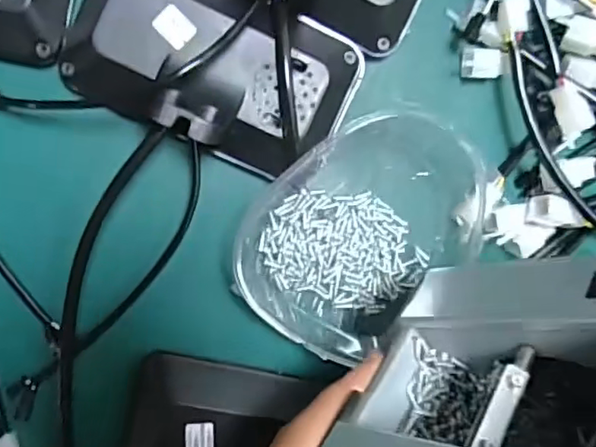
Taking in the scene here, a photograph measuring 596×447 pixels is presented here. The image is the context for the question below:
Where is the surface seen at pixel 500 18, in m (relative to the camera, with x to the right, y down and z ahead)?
(0.120, -0.122, 0.353)

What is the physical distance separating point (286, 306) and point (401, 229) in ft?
0.28

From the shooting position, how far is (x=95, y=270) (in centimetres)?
34.6

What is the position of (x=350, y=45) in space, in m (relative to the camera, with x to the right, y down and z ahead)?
(0.030, -0.104, 0.343)

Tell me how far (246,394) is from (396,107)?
19.5cm

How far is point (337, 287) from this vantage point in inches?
14.21

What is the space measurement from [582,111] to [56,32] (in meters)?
0.31

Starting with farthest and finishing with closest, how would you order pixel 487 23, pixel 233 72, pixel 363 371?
1. pixel 487 23
2. pixel 233 72
3. pixel 363 371

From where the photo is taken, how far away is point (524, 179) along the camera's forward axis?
38.5 centimetres

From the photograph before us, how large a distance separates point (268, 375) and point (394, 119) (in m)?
0.17

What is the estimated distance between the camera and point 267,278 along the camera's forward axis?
1.140ft

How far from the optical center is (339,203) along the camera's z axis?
1.157 ft

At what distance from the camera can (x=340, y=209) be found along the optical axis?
13.92 inches

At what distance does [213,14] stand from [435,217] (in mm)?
181

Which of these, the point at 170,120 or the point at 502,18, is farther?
the point at 502,18

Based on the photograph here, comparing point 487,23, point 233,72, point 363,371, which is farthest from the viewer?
point 487,23

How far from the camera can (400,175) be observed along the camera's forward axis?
0.37 metres

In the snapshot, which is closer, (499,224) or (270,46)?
(270,46)

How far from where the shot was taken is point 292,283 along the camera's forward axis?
35.0 centimetres

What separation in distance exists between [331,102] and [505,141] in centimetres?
12.1

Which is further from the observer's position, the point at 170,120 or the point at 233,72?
the point at 233,72

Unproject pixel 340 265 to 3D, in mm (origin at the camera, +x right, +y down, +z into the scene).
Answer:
(26, 25, 359)

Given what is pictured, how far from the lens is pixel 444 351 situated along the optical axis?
0.30 metres
